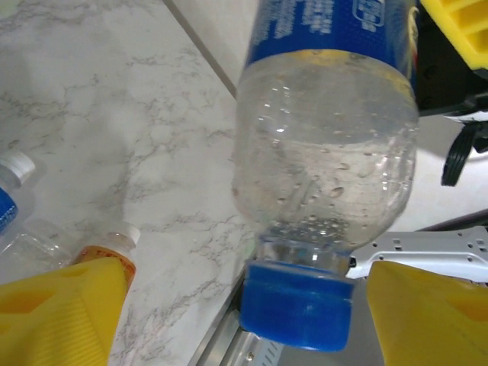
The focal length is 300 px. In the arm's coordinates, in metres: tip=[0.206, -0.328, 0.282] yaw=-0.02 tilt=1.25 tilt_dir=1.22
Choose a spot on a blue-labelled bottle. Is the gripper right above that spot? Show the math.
Blue-labelled bottle: pixel (17, 167)
Where the gripper would land: (34, 340)
Offset right in the picture ≈ -0.071 m
Offset up in the picture ≈ 0.129 m
Picture right, in the arm's axes = (cos(yaw), sin(yaw)) = (cos(-0.02), sin(-0.02)) = (1.000, -0.020)
Picture up, in the arm's axes = (-sin(yaw), cos(yaw)) = (0.020, 1.000)
Move = offset right × picture right + offset up × picture up = -0.071 × (1.000, -0.020) + 0.129 × (0.020, 1.000) = (-0.068, 0.130) m
Goal = tip + move = (0.206, -0.328) + (-0.068, 0.130) = (0.138, -0.198) m
Length of the move = √((-0.068)² + 0.130²) = 0.147 m
Lined up (within 0.02 m)? 0.147 ≥ 0.02, so no
